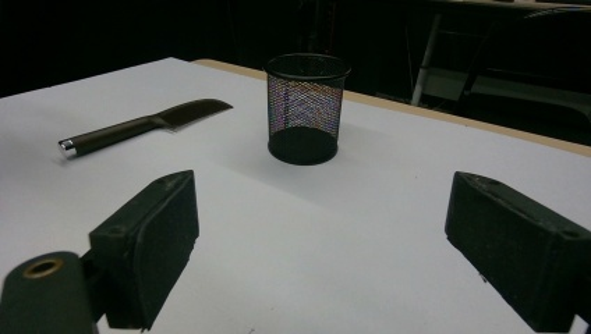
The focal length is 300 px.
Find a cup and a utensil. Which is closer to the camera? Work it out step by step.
Cup: at (308, 128), depth ≈ 30.9 cm
Utensil: at (183, 114), depth ≈ 41.6 cm
Compare the depths: 30.9 < 41.6
Closer: cup
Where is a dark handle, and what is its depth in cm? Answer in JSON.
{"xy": [87, 142], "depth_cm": 33.0}
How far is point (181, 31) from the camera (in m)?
1.536
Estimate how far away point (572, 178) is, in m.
0.327
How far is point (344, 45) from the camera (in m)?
1.935
